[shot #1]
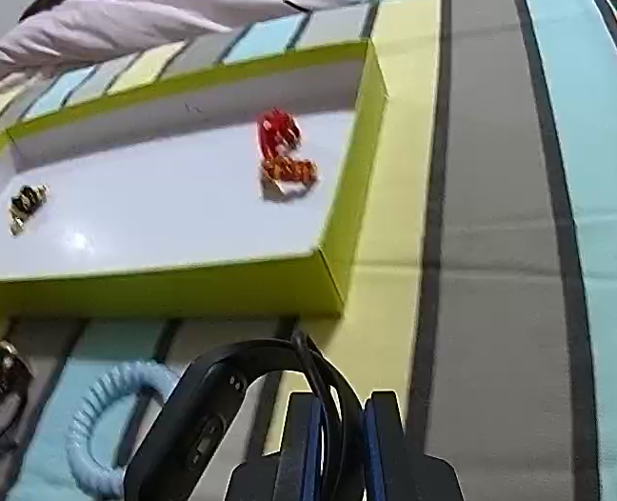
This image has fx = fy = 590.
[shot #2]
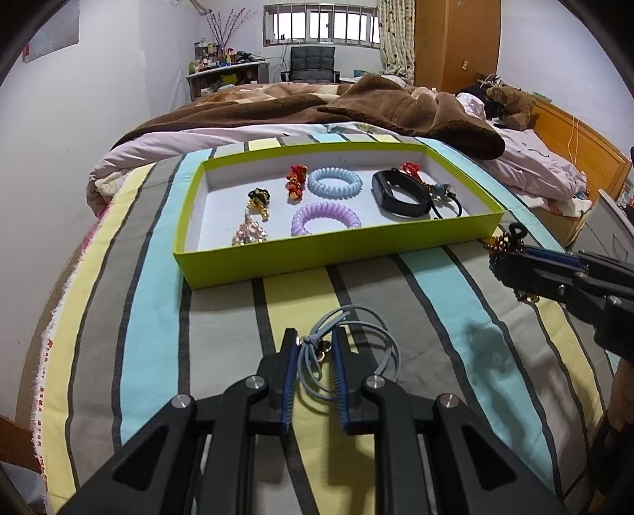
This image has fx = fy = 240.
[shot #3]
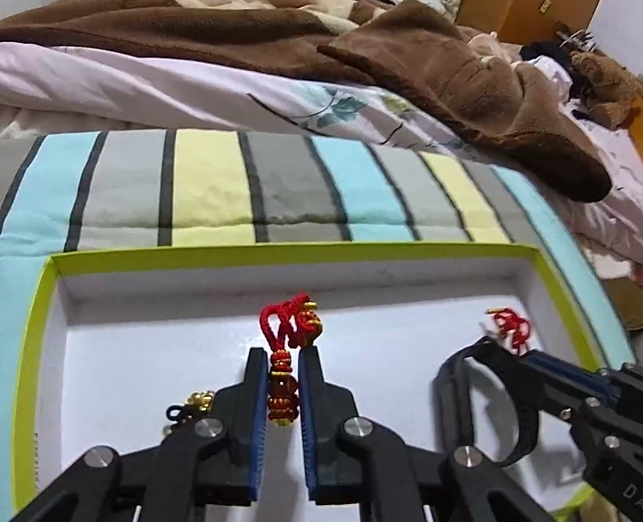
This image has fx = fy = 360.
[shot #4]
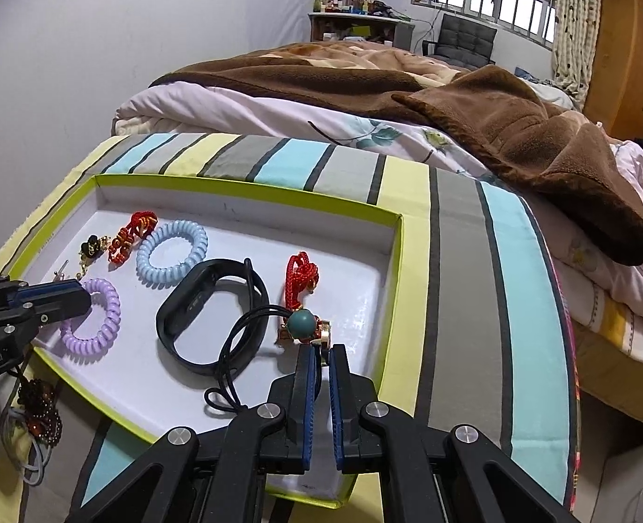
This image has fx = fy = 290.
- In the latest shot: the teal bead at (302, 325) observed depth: 12.2 centimetres.
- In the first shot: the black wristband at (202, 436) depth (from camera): 13.5 centimetres.
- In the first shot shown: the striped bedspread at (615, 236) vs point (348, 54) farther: Point (348, 54).
